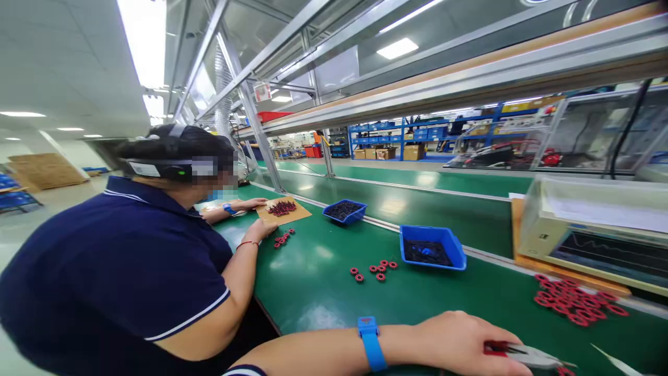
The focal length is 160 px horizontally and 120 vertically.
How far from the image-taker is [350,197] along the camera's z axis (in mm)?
1434

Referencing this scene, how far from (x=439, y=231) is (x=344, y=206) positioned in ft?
1.043

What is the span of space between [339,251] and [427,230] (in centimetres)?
24.3

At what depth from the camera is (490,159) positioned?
1674mm

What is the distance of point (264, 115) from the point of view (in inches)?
31.64

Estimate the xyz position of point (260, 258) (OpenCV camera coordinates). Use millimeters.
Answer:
(-217, 250, 464)

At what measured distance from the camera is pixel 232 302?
0.287 m

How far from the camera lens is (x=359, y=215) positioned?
62.0 cm

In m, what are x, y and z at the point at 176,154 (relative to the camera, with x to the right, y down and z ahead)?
(-0.291, -0.088, 0.297)

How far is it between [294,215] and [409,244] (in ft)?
1.494

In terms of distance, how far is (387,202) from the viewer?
4.934 feet

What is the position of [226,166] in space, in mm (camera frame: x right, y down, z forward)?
(-277, -84, 411)

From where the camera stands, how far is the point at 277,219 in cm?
67.0

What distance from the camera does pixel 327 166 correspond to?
4.137 feet

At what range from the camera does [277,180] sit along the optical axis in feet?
3.221
